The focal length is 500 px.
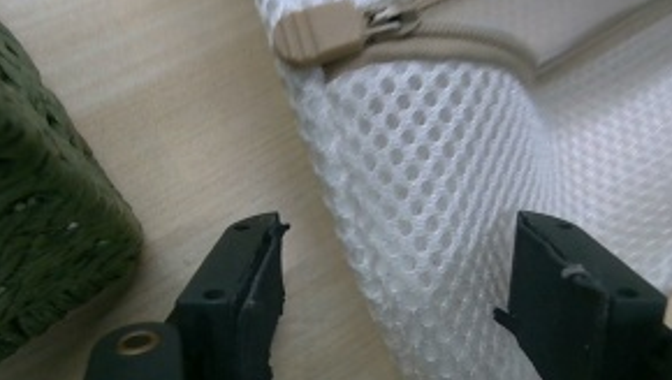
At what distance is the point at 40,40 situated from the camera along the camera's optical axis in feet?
0.463

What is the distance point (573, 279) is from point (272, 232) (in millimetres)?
50

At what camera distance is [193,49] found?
144mm

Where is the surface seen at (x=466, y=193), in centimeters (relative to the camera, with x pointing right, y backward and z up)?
(2.6, -9.9, -0.1)

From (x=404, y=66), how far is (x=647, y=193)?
73mm

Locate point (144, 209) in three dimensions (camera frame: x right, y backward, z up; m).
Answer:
(-0.047, -0.125, -0.005)

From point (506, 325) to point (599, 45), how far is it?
8.9cm

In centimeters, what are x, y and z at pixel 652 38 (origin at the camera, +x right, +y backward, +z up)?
(9.2, -14.3, 4.4)

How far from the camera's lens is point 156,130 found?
133 mm

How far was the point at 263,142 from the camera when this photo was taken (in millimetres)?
135

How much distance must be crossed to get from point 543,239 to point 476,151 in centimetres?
2.5

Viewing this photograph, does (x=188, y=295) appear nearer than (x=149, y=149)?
Yes

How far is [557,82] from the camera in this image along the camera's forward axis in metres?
0.131

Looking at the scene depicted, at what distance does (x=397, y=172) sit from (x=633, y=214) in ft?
0.214

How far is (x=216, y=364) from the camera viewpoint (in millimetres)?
67

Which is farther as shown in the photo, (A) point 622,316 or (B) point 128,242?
(B) point 128,242

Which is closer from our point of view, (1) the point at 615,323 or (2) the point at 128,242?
(1) the point at 615,323

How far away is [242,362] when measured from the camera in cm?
6.8

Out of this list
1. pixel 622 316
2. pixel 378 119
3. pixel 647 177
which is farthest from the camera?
pixel 647 177

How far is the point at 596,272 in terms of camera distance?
0.071 meters

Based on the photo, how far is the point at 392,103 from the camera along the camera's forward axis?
0.096 meters

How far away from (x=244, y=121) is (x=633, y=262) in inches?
4.05

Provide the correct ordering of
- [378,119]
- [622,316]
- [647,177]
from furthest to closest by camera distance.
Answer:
[647,177] → [378,119] → [622,316]
